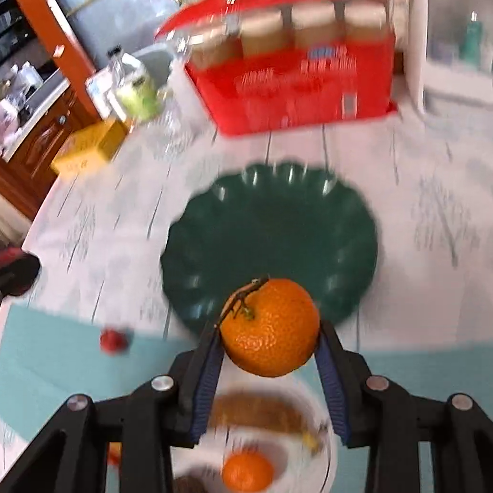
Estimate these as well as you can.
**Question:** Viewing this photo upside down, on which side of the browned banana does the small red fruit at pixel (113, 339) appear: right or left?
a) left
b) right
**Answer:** b)

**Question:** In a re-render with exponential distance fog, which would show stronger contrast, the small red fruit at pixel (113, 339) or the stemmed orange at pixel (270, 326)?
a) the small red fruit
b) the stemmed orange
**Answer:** b)

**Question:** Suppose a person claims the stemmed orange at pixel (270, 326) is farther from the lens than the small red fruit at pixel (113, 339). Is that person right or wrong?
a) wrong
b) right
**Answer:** a)

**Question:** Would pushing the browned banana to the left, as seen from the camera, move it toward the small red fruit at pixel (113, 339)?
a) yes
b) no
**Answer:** a)

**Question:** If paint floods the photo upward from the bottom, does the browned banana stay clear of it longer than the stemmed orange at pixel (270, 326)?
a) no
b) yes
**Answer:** a)

